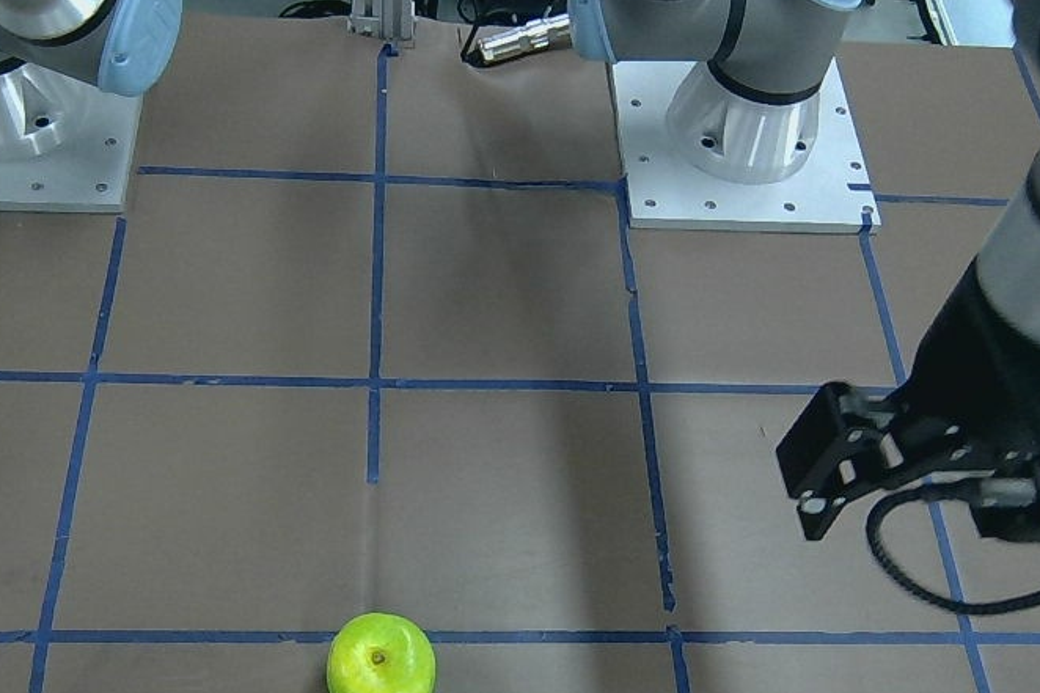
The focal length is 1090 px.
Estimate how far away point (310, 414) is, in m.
0.950
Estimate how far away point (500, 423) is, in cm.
95.3
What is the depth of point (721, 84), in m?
1.041
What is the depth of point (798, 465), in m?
0.510
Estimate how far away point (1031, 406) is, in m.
0.420
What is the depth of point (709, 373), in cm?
99.2
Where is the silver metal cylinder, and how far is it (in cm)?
(533, 35), 117.9 cm
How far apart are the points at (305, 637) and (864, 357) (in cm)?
57.0
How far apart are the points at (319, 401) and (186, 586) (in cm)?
20.1
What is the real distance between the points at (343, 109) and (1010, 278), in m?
0.870
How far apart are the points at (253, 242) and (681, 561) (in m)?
0.498
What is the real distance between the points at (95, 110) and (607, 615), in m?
0.715
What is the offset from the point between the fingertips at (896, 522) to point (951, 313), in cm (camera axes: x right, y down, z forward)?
-2.9, -8.9, -12.6
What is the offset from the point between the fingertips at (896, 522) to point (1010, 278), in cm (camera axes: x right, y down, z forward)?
-2.5, -9.5, -16.7
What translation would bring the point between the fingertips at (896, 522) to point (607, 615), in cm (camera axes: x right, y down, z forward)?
-10.6, 8.7, 30.9
